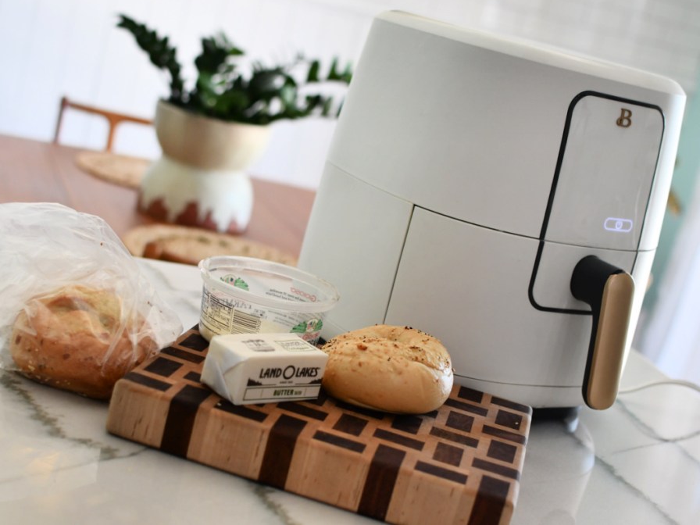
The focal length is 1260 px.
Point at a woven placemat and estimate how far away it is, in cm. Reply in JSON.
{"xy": [196, 244], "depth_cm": 203.7}
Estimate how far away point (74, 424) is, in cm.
93.5
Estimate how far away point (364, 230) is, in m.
1.110
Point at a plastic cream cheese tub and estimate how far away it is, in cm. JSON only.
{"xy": [262, 298], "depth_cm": 100.0}
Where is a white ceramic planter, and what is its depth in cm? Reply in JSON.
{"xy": [201, 171], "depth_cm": 224.2}
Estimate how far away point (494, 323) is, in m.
1.070
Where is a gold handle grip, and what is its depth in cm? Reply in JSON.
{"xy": [605, 326], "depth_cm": 102.4}
